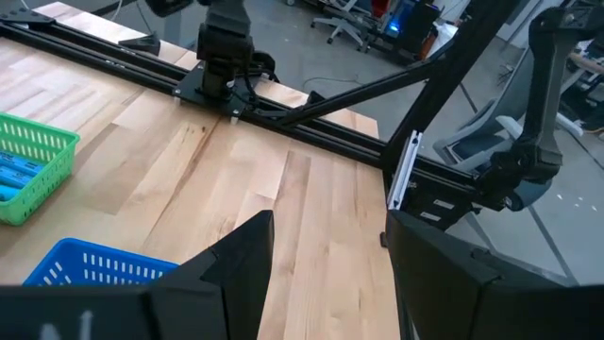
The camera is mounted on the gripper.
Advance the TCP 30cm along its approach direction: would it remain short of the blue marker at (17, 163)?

No

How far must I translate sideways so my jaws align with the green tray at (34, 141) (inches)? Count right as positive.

-13

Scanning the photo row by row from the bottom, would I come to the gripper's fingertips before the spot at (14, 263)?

No

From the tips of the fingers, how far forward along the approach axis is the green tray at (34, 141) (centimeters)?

26

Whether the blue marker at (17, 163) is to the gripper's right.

No

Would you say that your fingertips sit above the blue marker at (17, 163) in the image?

No

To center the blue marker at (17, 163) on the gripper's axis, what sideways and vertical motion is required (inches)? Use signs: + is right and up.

[-14, -2]

